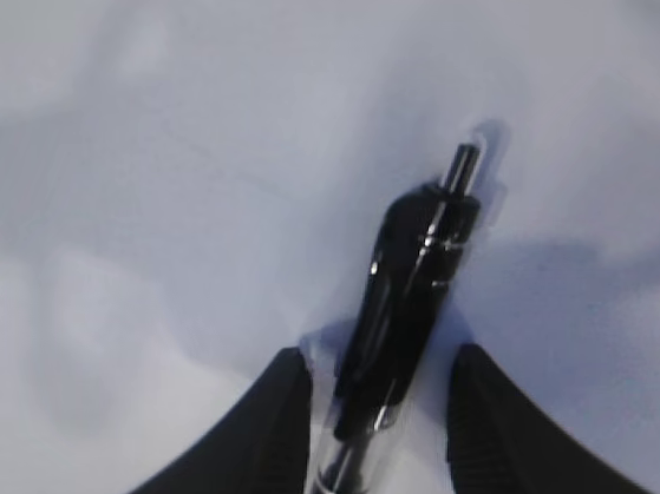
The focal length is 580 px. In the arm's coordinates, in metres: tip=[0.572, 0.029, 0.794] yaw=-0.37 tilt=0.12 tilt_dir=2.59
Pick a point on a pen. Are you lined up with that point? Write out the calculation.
Pen: at (426, 228)
Spot straight below the gripper: (374, 362)
Gap right in the picture ≈ 0.009 m
Gap up in the picture ≈ 0.035 m
Picture right, in the arm's axes = (cos(yaw), sin(yaw)) = (cos(-0.37), sin(-0.37)) = (0.932, -0.362)
Picture up, in the arm's axes = (-sin(yaw), cos(yaw)) = (0.362, 0.932)
Move = gap right × picture right + gap up × picture up = 0.009 × (0.932, -0.362) + 0.035 × (0.362, 0.932) = (0.021, 0.029) m
Goal = tip + move = (0.572, 0.029) + (0.021, 0.029) = (0.593, 0.058) m
Distance to move = √(0.021² + 0.029²) = 0.036 m
Lined up (within 0.02 m)? 0.036 ≥ 0.02, so no
